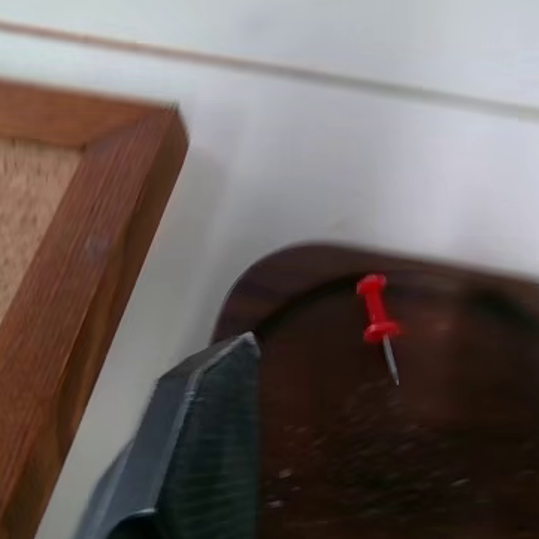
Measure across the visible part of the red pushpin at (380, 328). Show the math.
Physical size ≈ 2.7 cm
Edges: (365, 277), (397, 385)
Apparent size = √((397 - 365)² + (385 - 277)²) = 113 px
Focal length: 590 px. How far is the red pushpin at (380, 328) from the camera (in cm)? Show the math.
Distance = focal length × physical size / apparent size = 590 × 2.7 / 113 = 14.1 cm
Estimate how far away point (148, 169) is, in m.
0.147
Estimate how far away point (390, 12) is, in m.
0.193
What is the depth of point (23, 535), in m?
0.117
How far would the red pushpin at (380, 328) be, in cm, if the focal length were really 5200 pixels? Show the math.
Distance = focal length × physical size / apparent size = 5200 × 2.7 / 113 = 124.2 cm
